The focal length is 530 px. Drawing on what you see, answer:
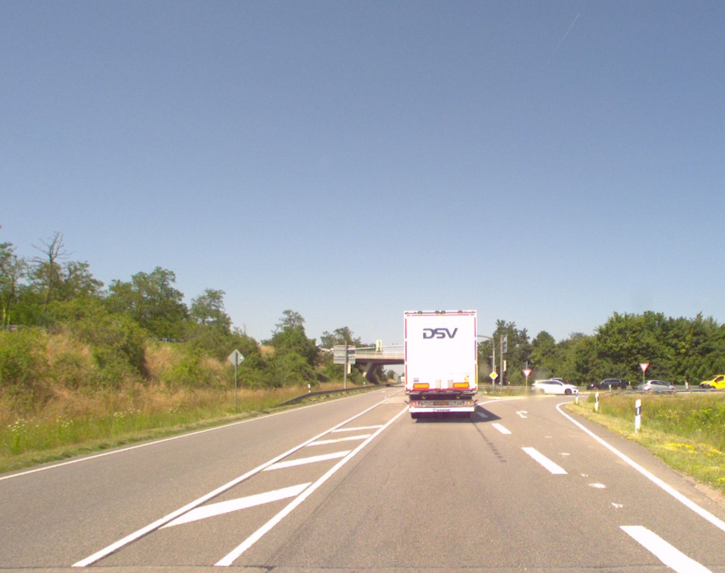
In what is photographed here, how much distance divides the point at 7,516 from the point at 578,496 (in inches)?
271

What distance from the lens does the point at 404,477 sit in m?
7.91

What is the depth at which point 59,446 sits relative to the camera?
14259mm

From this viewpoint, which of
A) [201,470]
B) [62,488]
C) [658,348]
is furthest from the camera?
[658,348]

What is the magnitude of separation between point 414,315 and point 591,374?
57.9m

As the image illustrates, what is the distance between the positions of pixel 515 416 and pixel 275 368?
30933 millimetres

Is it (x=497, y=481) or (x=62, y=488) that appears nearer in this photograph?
(x=497, y=481)

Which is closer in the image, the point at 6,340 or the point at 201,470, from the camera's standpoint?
the point at 201,470

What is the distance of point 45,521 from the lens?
240 inches

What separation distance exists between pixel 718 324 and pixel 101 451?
77109 millimetres

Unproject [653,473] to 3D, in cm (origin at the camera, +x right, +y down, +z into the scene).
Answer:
(469, 291, 765)

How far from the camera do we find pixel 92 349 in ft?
84.0

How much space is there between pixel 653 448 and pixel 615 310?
64494mm

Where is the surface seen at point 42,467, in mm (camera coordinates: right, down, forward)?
(-5923, 3408, 10401)

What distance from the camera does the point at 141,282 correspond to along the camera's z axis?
261 ft

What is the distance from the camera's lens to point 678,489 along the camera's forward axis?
6416mm

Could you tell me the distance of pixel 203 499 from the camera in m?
6.84

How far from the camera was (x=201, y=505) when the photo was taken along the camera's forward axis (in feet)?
21.7

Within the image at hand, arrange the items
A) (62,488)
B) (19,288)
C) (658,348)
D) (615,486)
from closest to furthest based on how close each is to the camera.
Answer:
(615,486)
(62,488)
(19,288)
(658,348)

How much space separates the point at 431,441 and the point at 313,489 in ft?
19.5

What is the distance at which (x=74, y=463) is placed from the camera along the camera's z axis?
10769 millimetres

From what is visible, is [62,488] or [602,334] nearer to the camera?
[62,488]

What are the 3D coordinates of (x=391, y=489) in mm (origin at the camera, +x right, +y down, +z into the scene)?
(423, 2774, 7052)
